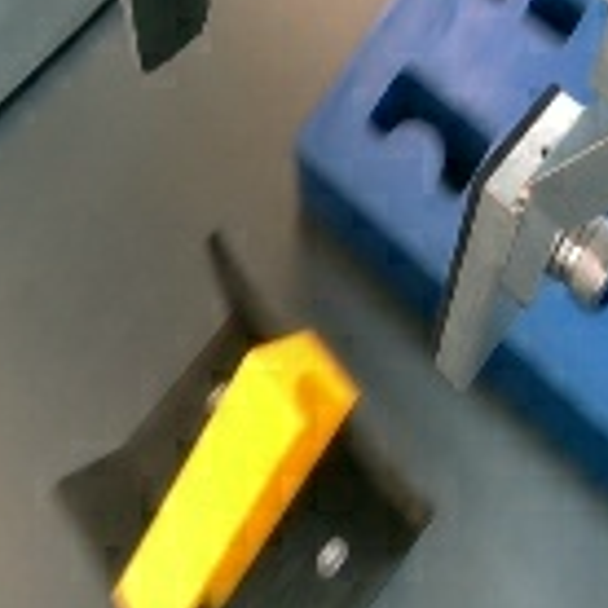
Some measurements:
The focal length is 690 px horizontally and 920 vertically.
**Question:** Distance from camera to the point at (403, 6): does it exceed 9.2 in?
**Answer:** Yes.

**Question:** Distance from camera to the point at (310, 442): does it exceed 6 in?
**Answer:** Yes.

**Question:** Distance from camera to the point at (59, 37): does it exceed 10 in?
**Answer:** Yes.

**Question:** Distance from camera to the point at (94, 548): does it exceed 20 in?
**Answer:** No.

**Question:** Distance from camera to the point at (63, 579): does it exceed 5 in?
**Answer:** Yes.

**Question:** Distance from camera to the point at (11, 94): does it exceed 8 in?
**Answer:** Yes.

